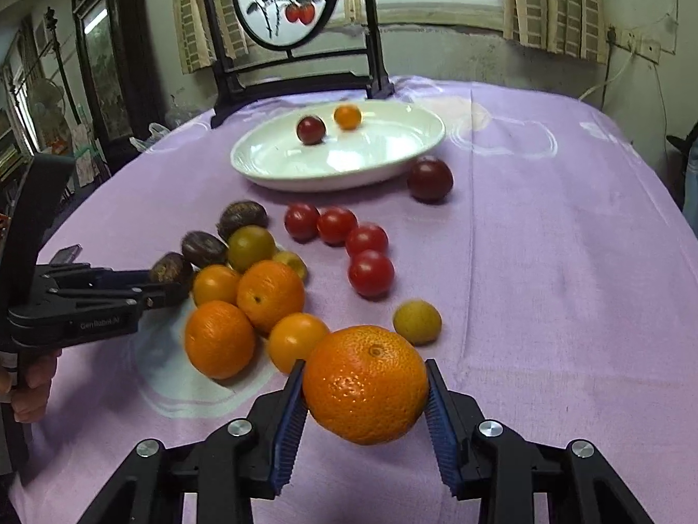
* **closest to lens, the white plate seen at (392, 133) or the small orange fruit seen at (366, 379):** small orange fruit
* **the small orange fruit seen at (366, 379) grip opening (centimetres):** 4.1
